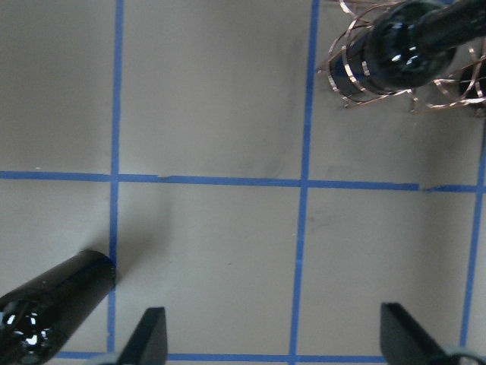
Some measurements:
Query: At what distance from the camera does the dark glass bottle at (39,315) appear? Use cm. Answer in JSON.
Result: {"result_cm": 29.9}
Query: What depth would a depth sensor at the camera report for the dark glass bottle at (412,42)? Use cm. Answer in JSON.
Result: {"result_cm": 27.4}
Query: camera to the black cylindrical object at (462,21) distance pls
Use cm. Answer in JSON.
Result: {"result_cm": 21.9}
